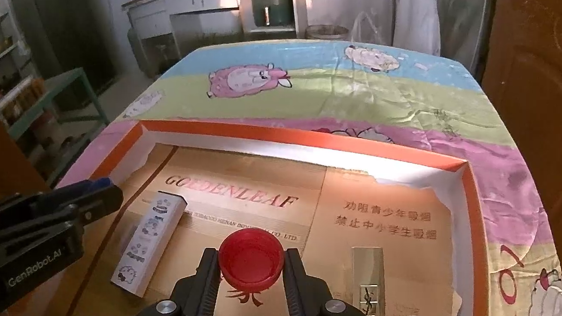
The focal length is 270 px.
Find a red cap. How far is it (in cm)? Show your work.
Position in the image: (249, 256)
Edge pixels: (251, 228), (251, 292)
Size in pixels = 292 - 228 = 64 px
Actual size ≈ 3.0 cm
Distance from the camera = focal length * actual size / size in pixels = 270 * 3.0 / 64 = 12.7 cm
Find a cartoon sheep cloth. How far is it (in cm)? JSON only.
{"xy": [249, 78], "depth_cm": 34.3}
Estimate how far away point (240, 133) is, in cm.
21.5
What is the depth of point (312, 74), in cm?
32.3
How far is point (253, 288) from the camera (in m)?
0.112
